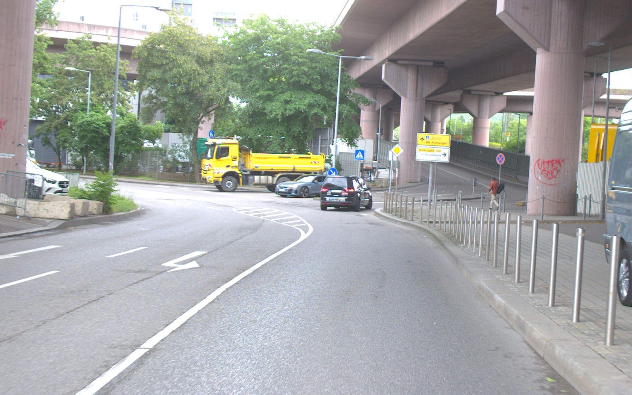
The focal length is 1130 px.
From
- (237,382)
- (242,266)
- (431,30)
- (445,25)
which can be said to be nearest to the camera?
(237,382)

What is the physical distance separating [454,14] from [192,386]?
185 ft

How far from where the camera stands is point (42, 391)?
7737 mm

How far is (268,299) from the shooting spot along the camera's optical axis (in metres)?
14.1

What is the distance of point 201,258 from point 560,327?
10.9 m

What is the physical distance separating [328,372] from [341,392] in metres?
0.78

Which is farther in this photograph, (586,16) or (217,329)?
(586,16)

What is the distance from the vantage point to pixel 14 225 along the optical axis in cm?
2738

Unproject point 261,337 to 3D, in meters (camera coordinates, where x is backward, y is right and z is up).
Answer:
(-10.66, -0.50, -1.35)

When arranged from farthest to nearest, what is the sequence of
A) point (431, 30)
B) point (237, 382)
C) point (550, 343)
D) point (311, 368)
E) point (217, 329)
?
point (431, 30) → point (217, 329) → point (550, 343) → point (311, 368) → point (237, 382)

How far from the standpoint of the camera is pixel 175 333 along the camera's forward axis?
1073 centimetres

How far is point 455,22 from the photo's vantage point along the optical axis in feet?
213

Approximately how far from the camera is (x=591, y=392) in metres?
8.01

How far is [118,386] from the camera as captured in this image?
8.10 m

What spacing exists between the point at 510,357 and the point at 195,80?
71.4m

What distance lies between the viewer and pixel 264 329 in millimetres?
11091

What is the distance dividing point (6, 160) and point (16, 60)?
120 inches

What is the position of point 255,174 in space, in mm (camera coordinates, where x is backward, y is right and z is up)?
(-73586, -3789, 1225)

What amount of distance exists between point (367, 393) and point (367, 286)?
821 cm

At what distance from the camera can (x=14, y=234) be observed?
81.5 ft

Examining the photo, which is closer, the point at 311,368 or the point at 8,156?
the point at 311,368

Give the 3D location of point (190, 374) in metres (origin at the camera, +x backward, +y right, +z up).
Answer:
(-8.62, -0.95, -1.37)
